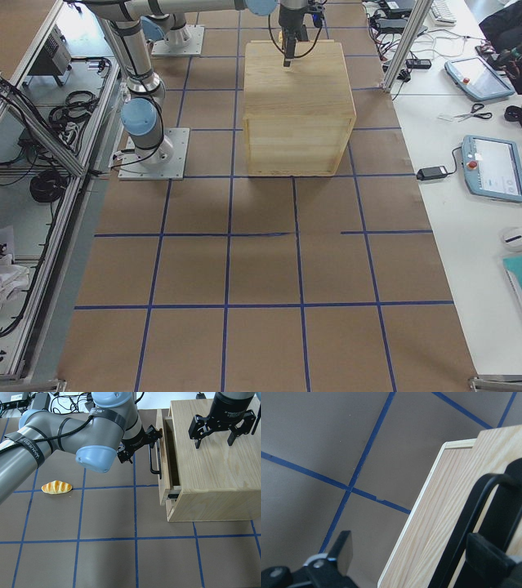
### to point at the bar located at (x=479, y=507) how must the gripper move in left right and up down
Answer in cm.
right: 4.7 cm, up: 3.1 cm

